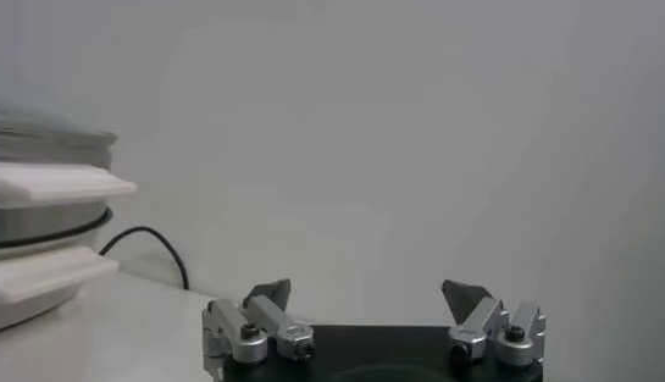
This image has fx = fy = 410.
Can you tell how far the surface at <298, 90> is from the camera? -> It's roughly 56.0cm from the lens.
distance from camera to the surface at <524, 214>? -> About 49.3cm from the camera.
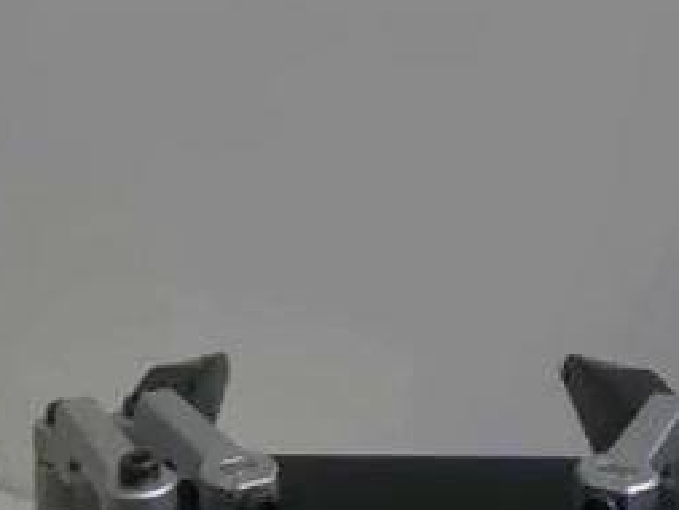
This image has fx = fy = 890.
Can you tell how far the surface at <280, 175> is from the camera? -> It's roughly 57.4cm from the lens.
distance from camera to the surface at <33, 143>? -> About 61.1cm from the camera.
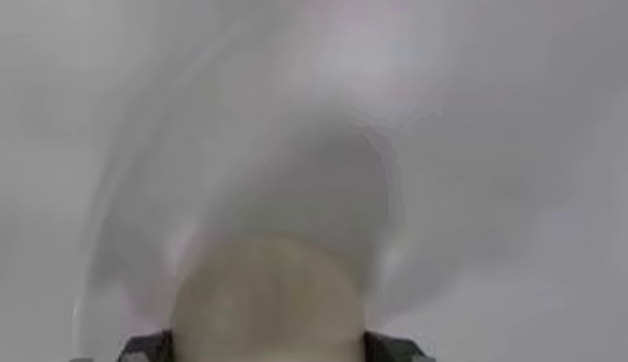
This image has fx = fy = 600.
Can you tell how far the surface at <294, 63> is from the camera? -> It's roughly 24.2cm from the lens.
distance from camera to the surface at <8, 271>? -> About 23.1cm from the camera.
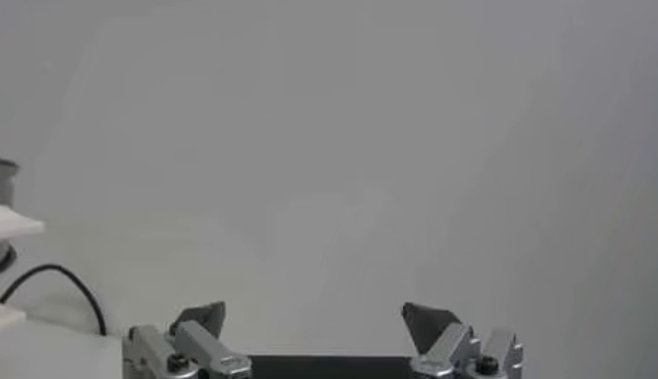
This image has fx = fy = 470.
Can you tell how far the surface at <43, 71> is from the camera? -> It's roughly 58.9cm from the lens.
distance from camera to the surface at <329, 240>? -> About 54.9cm from the camera.
